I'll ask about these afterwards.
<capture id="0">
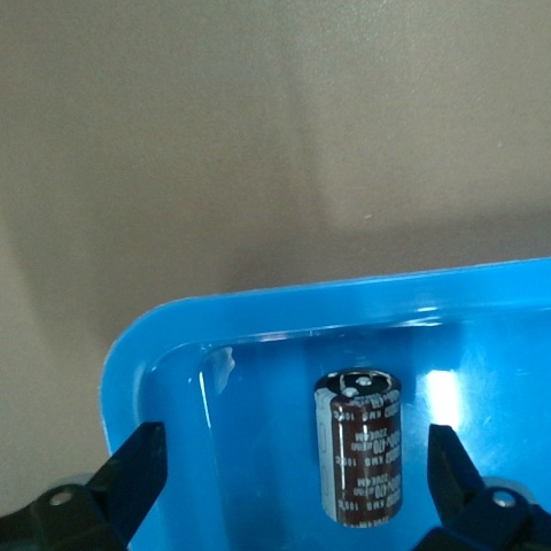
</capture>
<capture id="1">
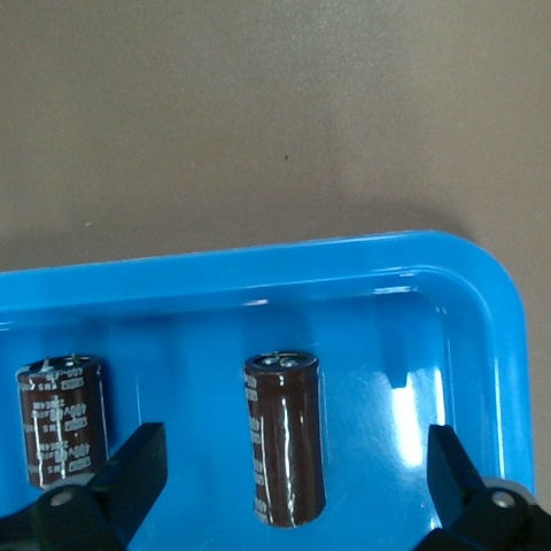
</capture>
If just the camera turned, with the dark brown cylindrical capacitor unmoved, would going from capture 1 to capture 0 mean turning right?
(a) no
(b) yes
a

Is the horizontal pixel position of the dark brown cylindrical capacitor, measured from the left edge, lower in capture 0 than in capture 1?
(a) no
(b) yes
a

